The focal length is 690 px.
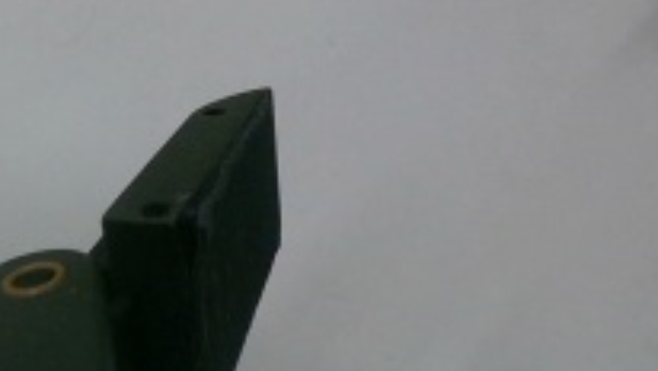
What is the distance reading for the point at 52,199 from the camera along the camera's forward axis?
0.755 ft

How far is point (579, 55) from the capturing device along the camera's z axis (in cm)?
28.1

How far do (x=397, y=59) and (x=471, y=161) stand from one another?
0.057 metres

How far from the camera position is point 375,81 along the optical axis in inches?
10.51

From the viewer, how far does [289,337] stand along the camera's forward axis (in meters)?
0.205

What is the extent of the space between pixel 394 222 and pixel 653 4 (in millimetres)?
178

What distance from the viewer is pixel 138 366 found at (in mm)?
78

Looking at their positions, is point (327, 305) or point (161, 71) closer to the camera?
point (327, 305)

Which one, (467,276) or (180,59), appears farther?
(180,59)

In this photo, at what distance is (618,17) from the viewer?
29.6 cm

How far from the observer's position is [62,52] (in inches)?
10.56

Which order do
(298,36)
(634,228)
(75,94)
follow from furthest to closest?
1. (298,36)
2. (75,94)
3. (634,228)

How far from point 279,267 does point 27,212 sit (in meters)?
0.080

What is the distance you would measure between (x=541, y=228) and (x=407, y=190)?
4.7 centimetres

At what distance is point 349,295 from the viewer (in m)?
0.213

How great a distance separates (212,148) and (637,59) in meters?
0.247

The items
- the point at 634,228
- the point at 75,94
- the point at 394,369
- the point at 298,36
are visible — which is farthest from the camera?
the point at 298,36

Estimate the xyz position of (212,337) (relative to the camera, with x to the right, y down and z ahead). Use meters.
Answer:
(-0.012, 0.016, 0.078)

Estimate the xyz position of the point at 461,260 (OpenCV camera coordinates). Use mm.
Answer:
(43, 24, 221)

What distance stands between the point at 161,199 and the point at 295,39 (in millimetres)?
211

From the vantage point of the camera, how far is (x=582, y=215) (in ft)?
0.763

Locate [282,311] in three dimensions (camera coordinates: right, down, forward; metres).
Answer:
(-0.013, 0.037, 0.210)

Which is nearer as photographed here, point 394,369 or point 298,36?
point 394,369
